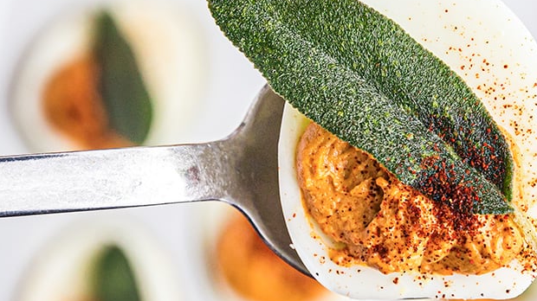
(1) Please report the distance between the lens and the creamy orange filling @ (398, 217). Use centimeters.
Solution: 23.7 cm
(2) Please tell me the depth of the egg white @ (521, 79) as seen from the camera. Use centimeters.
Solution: 25.0 cm
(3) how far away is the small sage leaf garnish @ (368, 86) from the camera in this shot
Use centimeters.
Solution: 23.6 cm
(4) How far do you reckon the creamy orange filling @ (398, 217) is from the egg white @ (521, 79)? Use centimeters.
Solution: 3.4 cm
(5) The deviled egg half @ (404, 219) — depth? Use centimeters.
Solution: 23.7 cm
